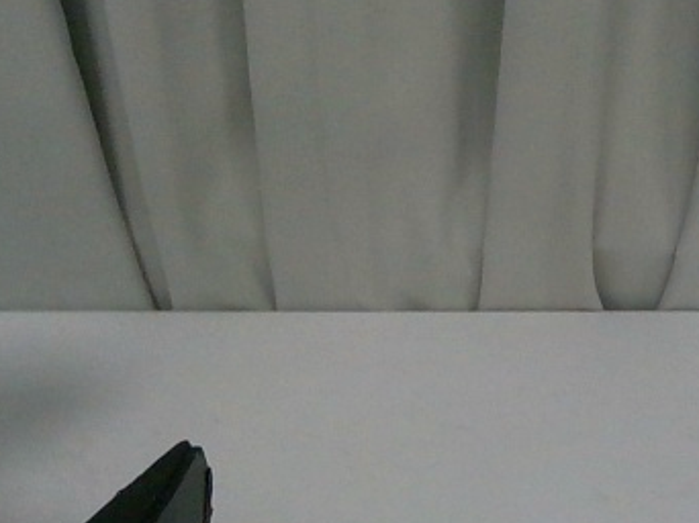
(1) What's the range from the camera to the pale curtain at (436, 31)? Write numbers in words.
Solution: Forty-six centimetres.
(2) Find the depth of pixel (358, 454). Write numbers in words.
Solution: Forty-seven centimetres.
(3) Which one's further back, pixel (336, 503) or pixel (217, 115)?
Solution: Pixel (217, 115).
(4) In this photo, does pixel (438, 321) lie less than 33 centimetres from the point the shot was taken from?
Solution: Nope.
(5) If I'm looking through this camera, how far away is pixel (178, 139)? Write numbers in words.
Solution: Fifty-two centimetres.
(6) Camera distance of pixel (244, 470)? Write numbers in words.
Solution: Forty-seven centimetres.
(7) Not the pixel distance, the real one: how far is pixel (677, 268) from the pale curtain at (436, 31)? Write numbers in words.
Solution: Twenty-three centimetres.
